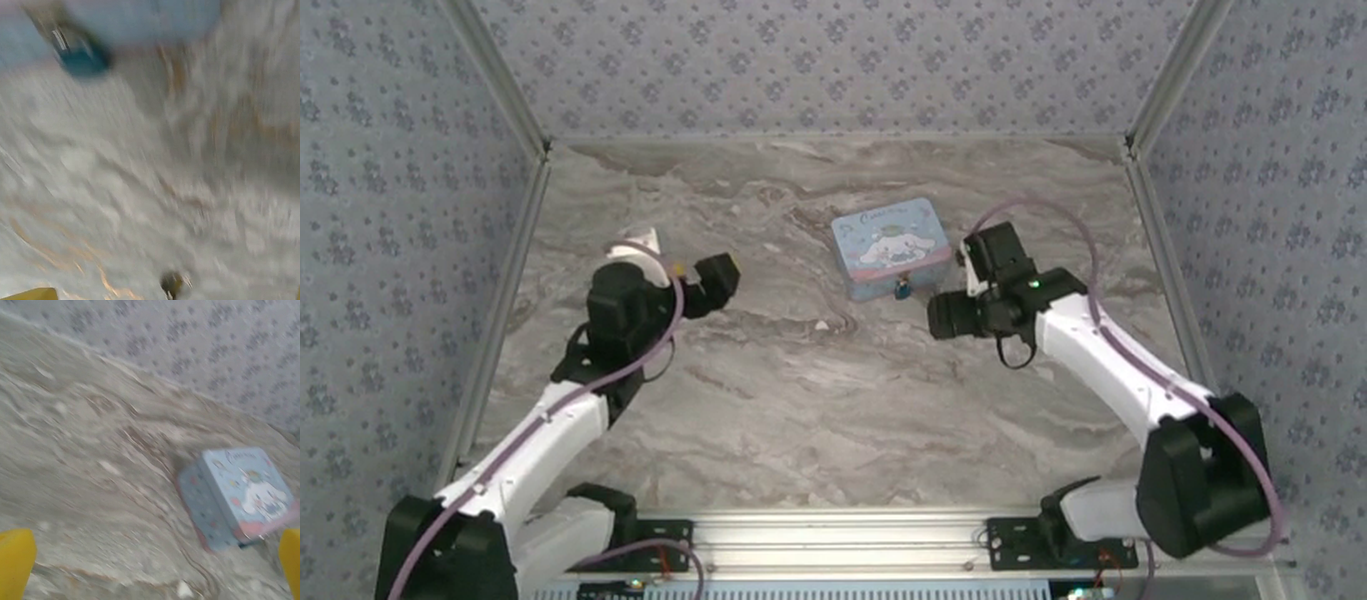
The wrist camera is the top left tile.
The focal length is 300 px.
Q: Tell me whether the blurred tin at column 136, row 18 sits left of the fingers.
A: yes
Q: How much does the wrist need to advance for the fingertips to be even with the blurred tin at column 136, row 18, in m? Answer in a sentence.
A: The approach-axis offset between the TCP and the blurred tin at column 136, row 18 is 0.148 meters.
